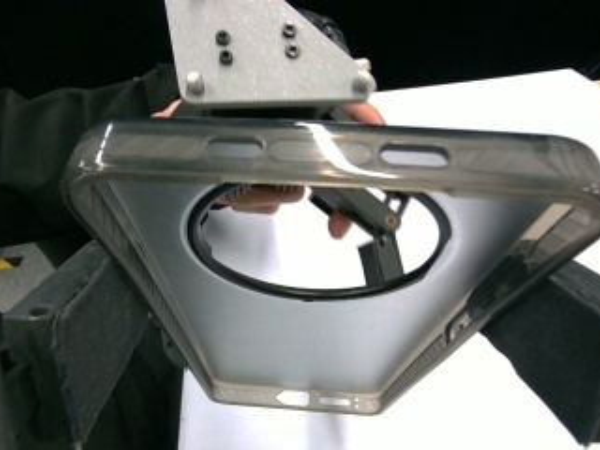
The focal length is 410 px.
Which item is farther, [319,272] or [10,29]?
[10,29]

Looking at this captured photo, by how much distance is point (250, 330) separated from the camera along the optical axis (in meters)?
0.101

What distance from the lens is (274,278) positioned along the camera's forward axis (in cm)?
32.1

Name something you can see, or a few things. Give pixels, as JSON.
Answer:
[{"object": "case", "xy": [329, 282]}]

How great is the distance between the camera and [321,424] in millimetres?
238

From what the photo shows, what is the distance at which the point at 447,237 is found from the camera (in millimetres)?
66

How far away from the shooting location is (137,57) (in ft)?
3.022

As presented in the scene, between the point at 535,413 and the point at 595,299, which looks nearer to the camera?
the point at 595,299

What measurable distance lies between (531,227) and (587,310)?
20mm

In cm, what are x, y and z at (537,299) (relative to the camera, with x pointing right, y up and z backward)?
(4.5, -1.4, -7.9)

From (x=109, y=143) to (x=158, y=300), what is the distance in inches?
1.71

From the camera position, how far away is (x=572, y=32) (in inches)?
50.30

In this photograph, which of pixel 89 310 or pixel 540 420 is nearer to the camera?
pixel 89 310

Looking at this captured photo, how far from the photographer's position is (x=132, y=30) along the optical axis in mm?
883

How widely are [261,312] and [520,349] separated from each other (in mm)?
54

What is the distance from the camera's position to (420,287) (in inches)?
3.10

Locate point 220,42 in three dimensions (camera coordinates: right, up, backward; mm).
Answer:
(-26, 60, -132)

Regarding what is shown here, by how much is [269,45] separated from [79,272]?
0.096 m
